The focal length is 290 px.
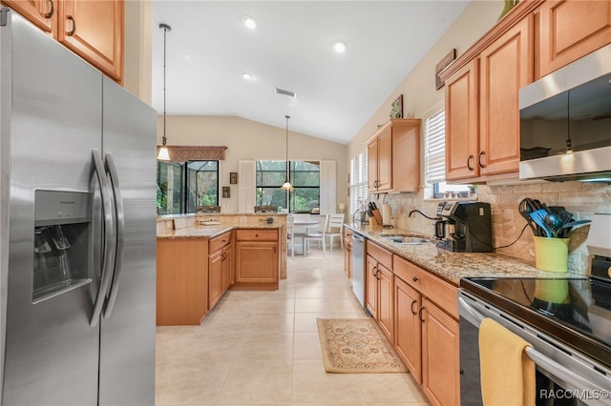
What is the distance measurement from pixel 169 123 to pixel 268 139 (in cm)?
273

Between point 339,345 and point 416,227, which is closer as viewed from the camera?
point 339,345

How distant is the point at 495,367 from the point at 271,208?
5.17 m

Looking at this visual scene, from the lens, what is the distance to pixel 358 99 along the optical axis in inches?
185

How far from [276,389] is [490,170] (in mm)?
1896

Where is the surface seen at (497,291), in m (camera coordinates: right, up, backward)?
(0.71, -0.32, -1.06)

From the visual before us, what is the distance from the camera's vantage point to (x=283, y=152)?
25.8ft

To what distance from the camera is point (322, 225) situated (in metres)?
7.96

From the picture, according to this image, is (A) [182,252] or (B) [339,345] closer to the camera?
(B) [339,345]

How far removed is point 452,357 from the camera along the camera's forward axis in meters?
1.36

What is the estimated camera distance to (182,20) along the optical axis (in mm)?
3441

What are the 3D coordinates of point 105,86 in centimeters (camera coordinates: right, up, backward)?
(-73, 43, -105)

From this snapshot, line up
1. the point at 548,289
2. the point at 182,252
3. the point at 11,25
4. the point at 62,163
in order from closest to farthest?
the point at 11,25, the point at 62,163, the point at 548,289, the point at 182,252

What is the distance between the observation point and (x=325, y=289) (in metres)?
4.16

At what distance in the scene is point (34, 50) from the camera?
0.78m

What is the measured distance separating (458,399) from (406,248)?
38.3 inches

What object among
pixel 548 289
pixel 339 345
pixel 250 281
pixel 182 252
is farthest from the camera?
pixel 250 281

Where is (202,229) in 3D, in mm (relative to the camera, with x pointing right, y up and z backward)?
(-1324, -339, -3705)

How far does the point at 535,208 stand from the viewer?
4.75 ft

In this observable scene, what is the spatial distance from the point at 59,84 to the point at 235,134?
7218 millimetres

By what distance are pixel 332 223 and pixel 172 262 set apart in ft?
15.9

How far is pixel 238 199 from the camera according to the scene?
7.75m

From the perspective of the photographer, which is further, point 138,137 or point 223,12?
point 223,12
